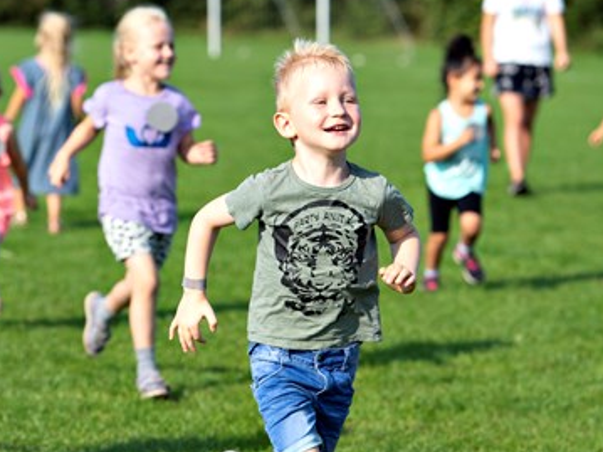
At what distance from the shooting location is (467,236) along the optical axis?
19.1 metres

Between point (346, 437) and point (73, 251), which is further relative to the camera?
point (73, 251)

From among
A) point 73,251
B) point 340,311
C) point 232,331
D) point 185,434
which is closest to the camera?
point 340,311

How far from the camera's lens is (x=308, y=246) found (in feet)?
28.4

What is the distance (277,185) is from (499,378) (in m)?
6.13

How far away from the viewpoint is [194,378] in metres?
14.4

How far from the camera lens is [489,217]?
25321 mm

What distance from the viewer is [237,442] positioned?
1222 centimetres

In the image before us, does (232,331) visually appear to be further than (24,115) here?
No

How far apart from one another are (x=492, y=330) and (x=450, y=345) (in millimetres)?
836

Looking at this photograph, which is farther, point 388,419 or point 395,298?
point 395,298

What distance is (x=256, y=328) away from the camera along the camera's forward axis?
8.80 meters

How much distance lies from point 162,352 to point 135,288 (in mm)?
1868

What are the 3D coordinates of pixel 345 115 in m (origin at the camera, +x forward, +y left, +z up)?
(8.43, -0.13, 0.33)

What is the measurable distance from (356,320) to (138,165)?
525cm

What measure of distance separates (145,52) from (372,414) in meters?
2.15

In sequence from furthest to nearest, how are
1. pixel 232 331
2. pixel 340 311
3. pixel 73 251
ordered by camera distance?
pixel 73 251 → pixel 232 331 → pixel 340 311

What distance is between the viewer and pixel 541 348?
15942mm

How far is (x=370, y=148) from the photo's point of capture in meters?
36.2

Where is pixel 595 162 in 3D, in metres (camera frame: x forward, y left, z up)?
(34.30, -3.51, 0.76)

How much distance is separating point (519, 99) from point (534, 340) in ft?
34.7

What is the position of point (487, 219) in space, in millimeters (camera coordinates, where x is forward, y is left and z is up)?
(25134, -1633, 59)

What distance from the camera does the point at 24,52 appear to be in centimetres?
7161
